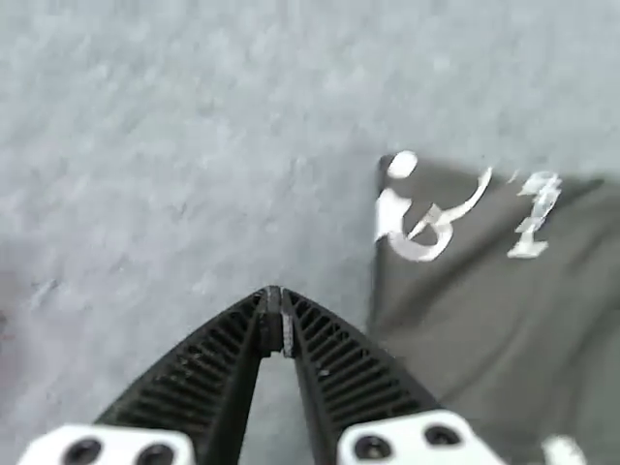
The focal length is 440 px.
Depth to the spot at column 576, row 203, please. [inches] -> 11.1 inches
Length of the straight line joining the spot at column 450, row 278 and the spot at column 576, row 203 in inches? -> 4.4 inches
How far from the spot at column 570, row 98 is the spot at column 149, row 404 in inches? -> 13.8 inches
